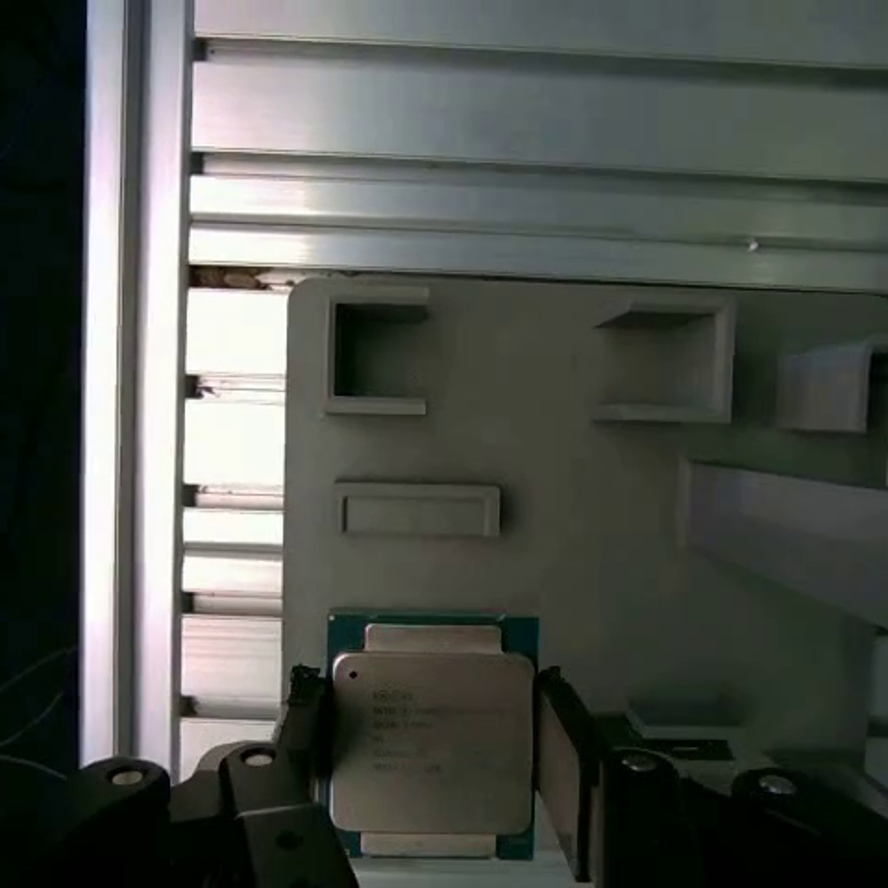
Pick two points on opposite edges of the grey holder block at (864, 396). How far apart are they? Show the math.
Actual size ≈ 2.8 cm
Edge pixels: (863, 431), (866, 338)
Size in the image = √((866 - 863)² + (431 - 338)²) = 93 px
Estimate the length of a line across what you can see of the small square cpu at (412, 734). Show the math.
Actual size ≈ 4.1 cm
Edge pixels: (333, 733), (531, 737)
Size in the image = √((531 - 333)² + (737 - 733)²) = 198 px
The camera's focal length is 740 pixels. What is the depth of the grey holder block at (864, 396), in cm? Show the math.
Depth = focal length × actual size / size in the image = 740 × 2.8 / 93 = 22.3 cm
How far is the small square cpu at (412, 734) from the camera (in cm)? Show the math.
Depth = focal length × actual size / size in the image = 740 × 4.1 / 198 = 15.3 cm
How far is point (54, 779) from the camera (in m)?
1.131
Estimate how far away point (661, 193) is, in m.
0.261
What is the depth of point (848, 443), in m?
0.262
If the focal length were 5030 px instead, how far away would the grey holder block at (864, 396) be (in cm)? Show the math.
Depth = focal length × actual size / size in the image = 5030 × 2.8 / 93 = 151.4 cm
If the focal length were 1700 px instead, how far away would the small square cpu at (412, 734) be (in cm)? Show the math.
Depth = focal length × actual size / size in the image = 1700 × 4.1 / 198 = 35.2 cm
